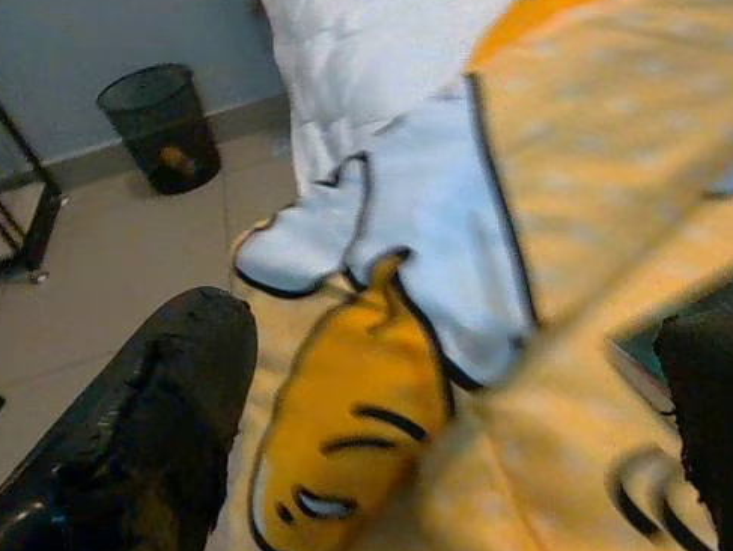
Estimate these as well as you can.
Q: Are the camera and the point at (560,503) separated by more than 0.1 m? Reply YES or NO.
A: YES
Q: I need to know: is the point at (414,387) over 0.2 m from the camera? Reply YES or NO.
A: YES
Q: Need the camera-distance difference: the point at (378,51) minus the point at (581,511). [meters] A rough figure will do. Number only.
A: 0.36
Q: Does the gap between the lens and the point at (571,196) exceed 0.1 m? Reply YES or NO.
A: YES
Q: how far is the point at (560,503) from the point at (474,520) in real life
[meters] A rough figure will do. Number only.
A: 0.04
Q: Estimate the true distance between the point at (581,511) and the point at (414,387). [meters] A rough figure will do. Number only.
A: 0.08
Q: If I drew a straight line from the point at (378,51) to the point at (571,196), how long would it be? [meters] A rough figure will do. Number only.
A: 0.35
